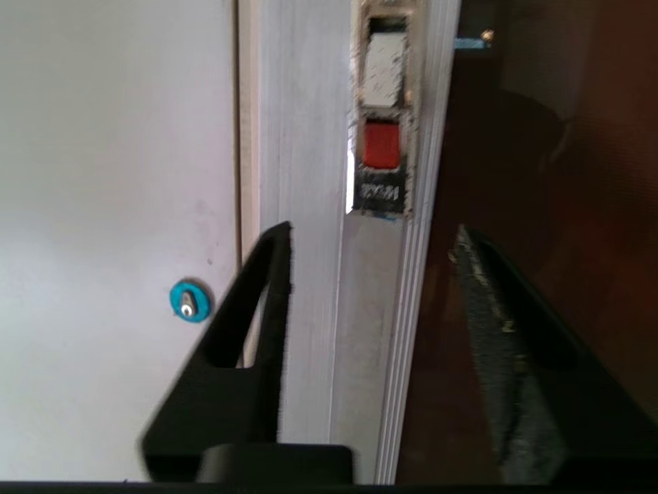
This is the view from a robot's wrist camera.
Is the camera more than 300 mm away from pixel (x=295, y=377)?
no
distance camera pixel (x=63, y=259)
about 520 mm
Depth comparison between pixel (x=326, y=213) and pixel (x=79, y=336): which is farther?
pixel (x=79, y=336)
